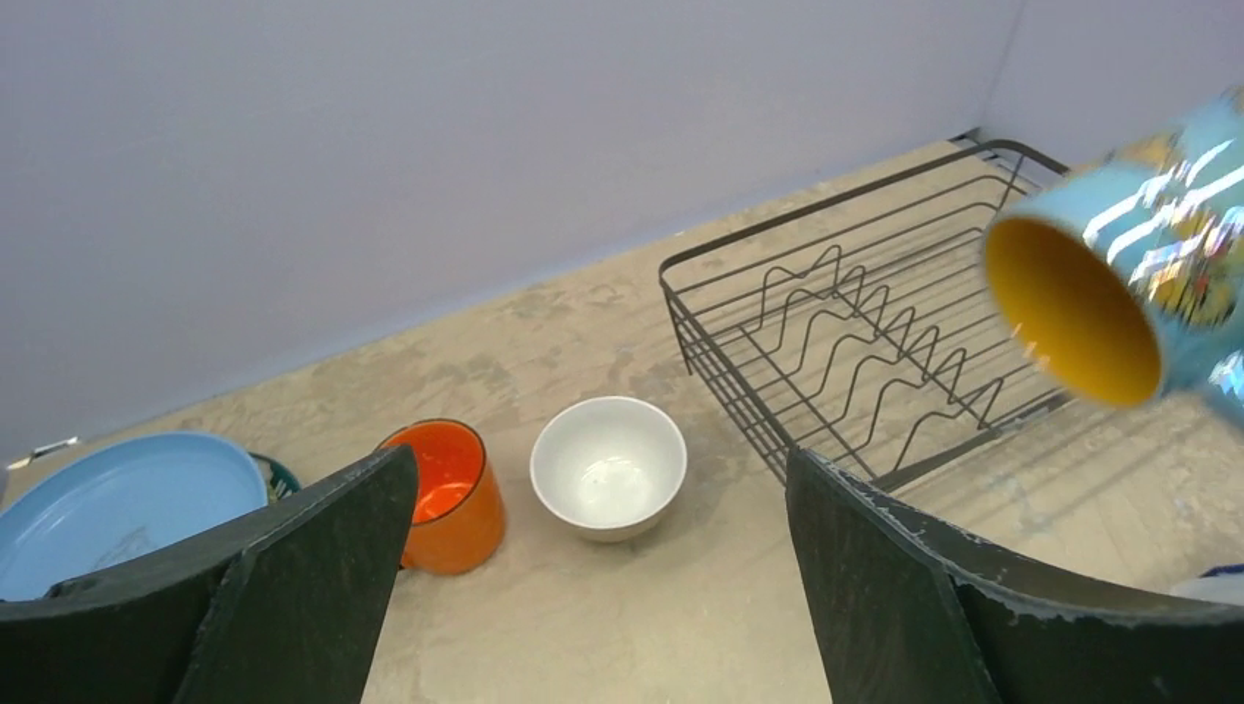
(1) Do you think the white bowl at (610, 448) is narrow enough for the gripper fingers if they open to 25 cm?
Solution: yes
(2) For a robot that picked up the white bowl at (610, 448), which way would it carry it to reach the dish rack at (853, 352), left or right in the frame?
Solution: right
